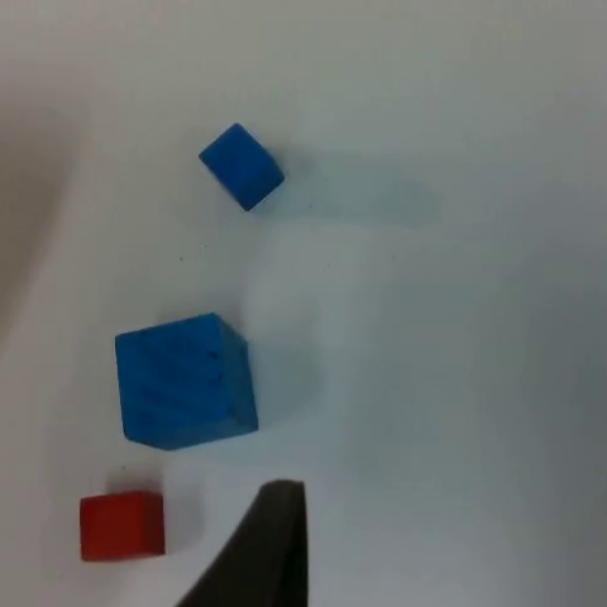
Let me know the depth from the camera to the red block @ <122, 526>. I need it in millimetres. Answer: The camera is 352mm from the red block @ <122, 526>.
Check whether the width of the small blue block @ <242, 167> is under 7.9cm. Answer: Yes
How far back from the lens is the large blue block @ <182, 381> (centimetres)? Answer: 34.6cm from the camera.
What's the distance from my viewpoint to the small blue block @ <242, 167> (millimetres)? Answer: 398mm.
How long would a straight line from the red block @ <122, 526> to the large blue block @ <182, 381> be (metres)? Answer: roughly 0.072m
